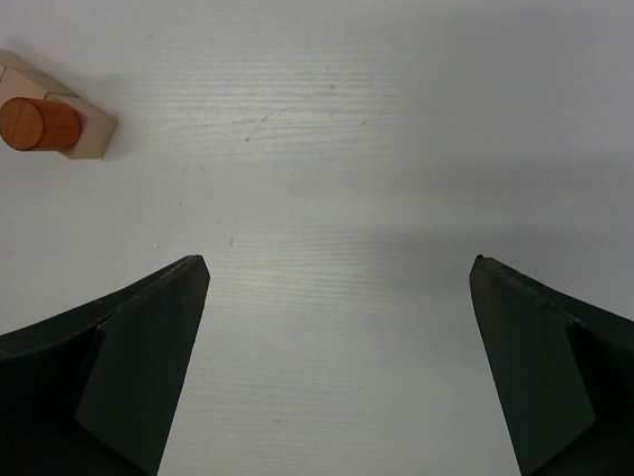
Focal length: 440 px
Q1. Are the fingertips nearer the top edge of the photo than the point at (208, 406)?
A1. yes

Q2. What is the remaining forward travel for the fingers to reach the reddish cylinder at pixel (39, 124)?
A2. roughly 0.10 m

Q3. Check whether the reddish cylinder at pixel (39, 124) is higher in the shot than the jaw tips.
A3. yes

